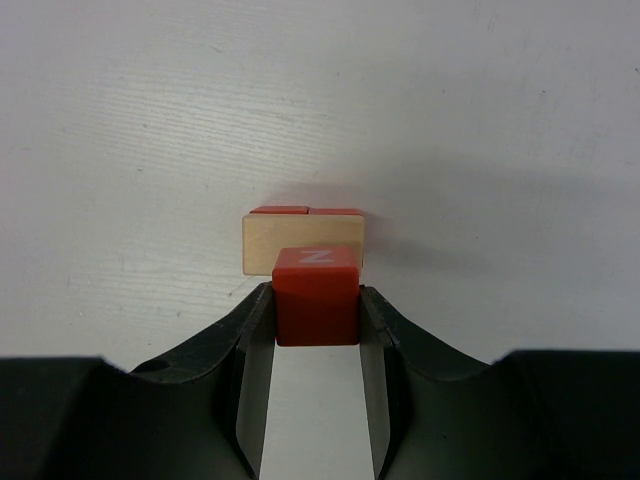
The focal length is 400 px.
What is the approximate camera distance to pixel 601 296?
235mm

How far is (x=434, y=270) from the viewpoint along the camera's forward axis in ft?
0.769

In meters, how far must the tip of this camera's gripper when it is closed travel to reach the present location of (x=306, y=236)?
0.045

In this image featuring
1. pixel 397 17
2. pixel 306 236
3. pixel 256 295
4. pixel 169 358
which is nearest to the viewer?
pixel 169 358

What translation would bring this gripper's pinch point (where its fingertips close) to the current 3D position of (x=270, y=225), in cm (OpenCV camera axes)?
(-2.2, -2.7, 3.9)

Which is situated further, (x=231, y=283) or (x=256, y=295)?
(x=231, y=283)

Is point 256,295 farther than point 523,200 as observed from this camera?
No

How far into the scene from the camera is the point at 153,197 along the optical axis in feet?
0.756

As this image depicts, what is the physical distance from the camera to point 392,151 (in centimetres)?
22.3

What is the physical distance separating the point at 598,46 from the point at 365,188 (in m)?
0.146

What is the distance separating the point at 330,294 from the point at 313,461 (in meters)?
0.180

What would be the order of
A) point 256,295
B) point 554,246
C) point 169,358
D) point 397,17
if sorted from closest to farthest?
point 169,358, point 256,295, point 397,17, point 554,246

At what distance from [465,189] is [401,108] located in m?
0.059

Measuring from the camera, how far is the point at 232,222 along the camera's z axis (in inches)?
9.14

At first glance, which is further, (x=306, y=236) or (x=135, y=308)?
(x=135, y=308)

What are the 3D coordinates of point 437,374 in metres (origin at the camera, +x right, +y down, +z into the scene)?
(0.020, 0.022, 0.064)

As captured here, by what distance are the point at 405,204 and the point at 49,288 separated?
8.80 inches

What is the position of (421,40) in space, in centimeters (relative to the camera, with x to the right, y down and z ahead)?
(5.7, -10.7, 21.2)

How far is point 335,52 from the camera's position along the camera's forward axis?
0.214 metres

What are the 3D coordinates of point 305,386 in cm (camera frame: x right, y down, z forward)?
(-0.7, 9.4, 25.0)

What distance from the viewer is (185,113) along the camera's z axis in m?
0.222

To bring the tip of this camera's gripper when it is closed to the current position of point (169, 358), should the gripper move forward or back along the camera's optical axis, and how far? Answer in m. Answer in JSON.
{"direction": "back", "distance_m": 0.070}

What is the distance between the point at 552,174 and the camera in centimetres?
22.3

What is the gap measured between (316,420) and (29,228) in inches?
8.42

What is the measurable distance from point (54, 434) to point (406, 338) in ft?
0.237

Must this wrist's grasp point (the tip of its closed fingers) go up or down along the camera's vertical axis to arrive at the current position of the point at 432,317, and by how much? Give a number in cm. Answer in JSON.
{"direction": "down", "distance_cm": 2.7}

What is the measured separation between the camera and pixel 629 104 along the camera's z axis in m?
0.215
